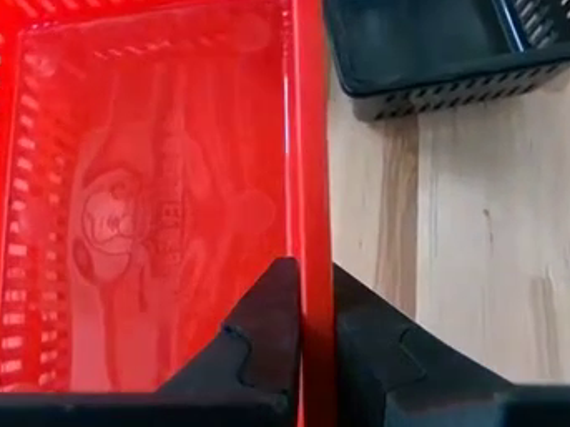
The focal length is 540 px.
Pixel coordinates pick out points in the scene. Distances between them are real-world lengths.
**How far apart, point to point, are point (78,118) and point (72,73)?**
The straight-line distance between point (78,118) and point (72,73) is 0.017m.

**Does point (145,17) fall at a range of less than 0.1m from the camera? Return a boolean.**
False

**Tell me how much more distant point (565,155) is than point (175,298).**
Seen from the camera, point (565,155) lies further off than point (175,298) by about 0.102m.

